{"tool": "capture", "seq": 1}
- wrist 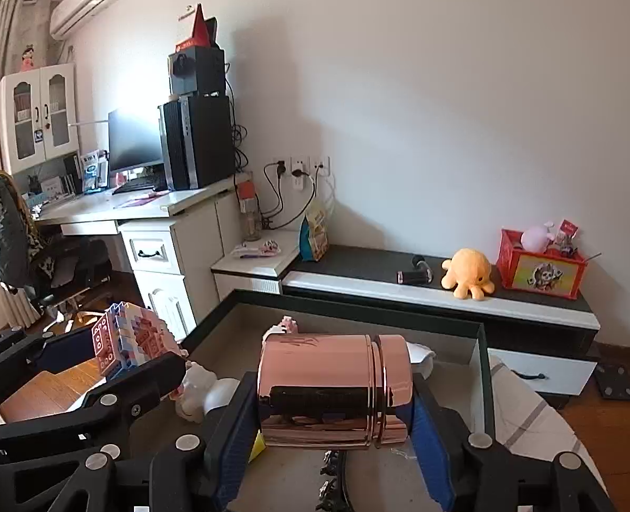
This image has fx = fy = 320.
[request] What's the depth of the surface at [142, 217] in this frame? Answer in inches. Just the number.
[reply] 43.3
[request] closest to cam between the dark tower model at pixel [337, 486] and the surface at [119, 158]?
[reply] dark tower model at pixel [337, 486]
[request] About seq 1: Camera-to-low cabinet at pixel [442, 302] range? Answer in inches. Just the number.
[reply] 38.7
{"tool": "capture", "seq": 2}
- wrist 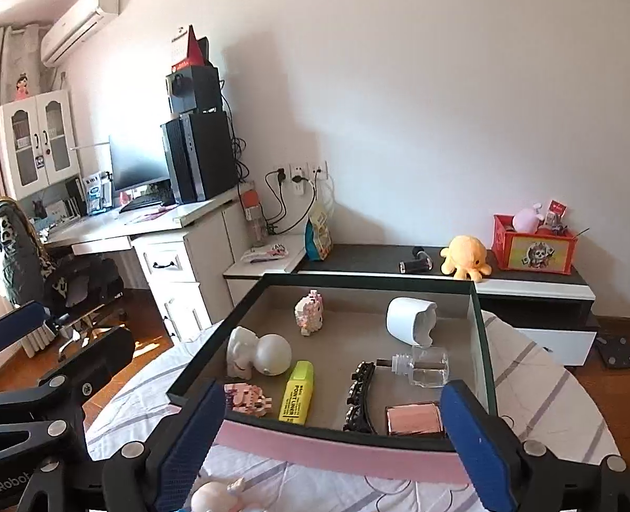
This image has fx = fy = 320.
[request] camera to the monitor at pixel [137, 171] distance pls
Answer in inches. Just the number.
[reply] 60.2
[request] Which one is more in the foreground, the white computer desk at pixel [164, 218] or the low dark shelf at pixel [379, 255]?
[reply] white computer desk
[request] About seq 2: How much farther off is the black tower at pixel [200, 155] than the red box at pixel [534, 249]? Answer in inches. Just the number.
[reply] 6.8
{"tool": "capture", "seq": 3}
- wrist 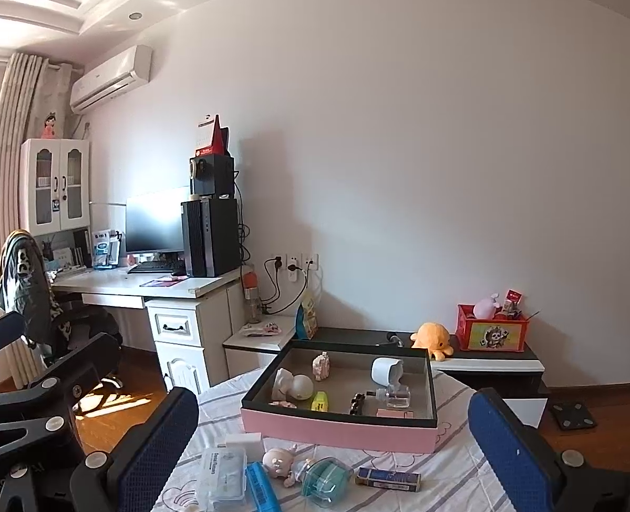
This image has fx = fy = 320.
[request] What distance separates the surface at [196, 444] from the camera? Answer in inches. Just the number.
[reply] 15.5
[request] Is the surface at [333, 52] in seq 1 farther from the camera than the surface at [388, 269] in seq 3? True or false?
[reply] false
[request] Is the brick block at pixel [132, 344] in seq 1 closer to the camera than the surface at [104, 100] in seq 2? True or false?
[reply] true
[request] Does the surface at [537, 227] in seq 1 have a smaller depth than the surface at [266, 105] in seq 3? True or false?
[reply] true
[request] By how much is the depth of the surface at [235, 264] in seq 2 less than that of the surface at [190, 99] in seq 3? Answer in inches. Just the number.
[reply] 16.4
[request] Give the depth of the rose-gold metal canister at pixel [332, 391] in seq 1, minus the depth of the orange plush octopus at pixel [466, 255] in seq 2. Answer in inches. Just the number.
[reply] -38.5
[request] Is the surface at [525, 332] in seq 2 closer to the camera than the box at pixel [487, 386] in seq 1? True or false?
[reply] false
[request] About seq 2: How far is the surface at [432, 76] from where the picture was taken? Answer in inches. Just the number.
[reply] 44.1
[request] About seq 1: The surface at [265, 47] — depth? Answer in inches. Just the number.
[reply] 47.5
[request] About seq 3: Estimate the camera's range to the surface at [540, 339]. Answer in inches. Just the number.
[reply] 56.2
